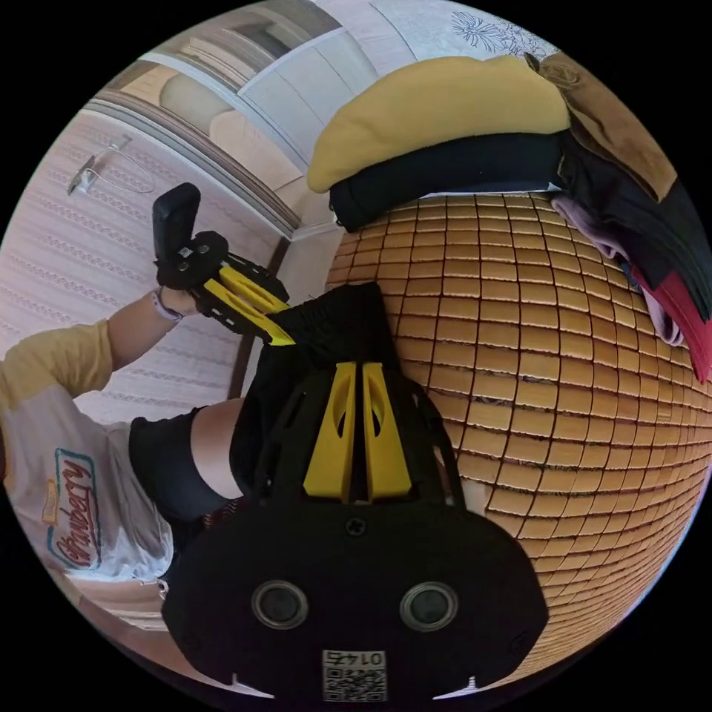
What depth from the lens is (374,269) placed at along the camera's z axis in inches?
11.00

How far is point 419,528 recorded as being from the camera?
4.2 cm

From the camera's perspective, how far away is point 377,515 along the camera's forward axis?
46mm

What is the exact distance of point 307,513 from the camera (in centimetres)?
4.6

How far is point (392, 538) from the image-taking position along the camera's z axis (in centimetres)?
4.1

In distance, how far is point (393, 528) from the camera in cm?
4.3

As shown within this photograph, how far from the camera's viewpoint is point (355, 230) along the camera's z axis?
12.24 inches

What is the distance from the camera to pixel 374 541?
40 millimetres

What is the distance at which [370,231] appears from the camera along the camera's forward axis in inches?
11.71
